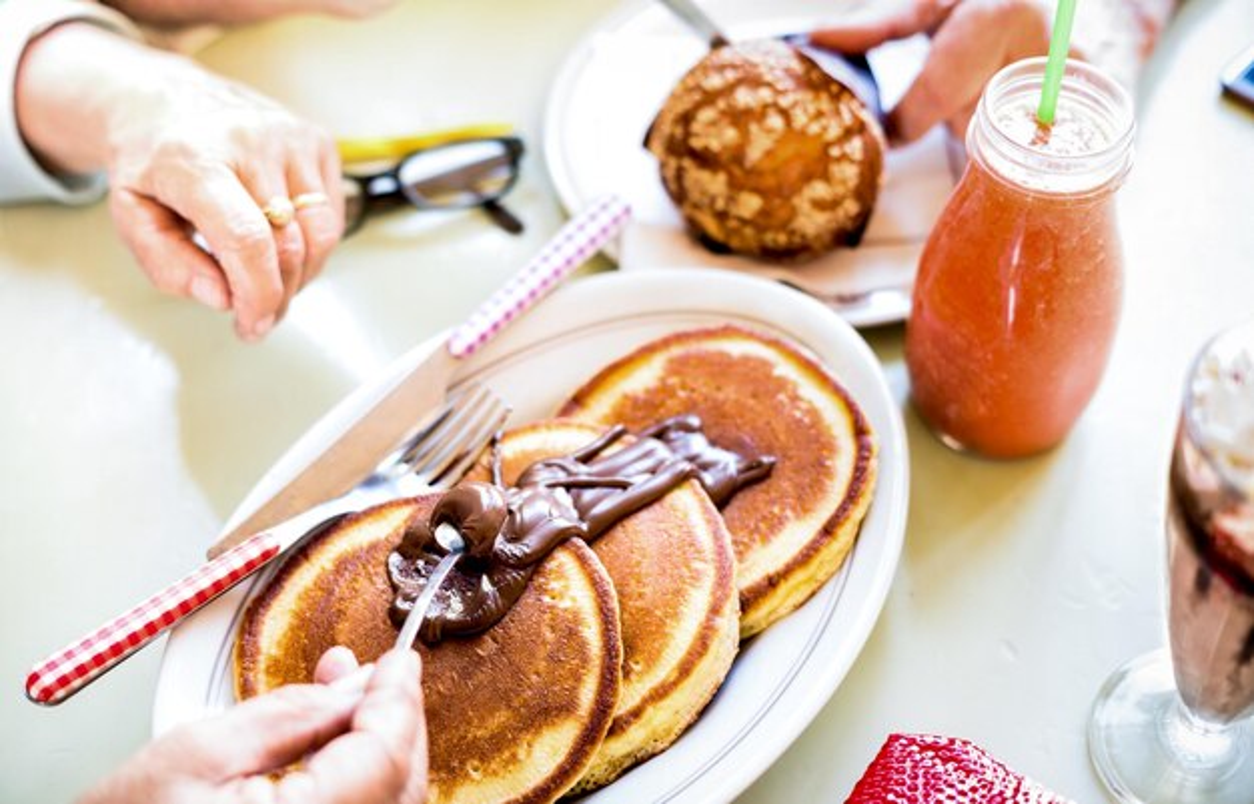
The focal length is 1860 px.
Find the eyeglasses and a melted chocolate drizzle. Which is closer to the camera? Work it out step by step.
Eyeglasses: pixel (441, 181), depth ≈ 87.9 cm
Melted chocolate drizzle: pixel (551, 516), depth ≈ 66.7 cm
Depths: 66.7 < 87.9
Closer: melted chocolate drizzle
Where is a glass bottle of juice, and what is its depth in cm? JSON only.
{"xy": [1022, 267], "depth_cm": 67.8}
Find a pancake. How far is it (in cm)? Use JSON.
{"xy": [654, 602], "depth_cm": 66.0}
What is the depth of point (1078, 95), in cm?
67.1
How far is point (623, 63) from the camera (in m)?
0.91
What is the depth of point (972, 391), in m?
0.72
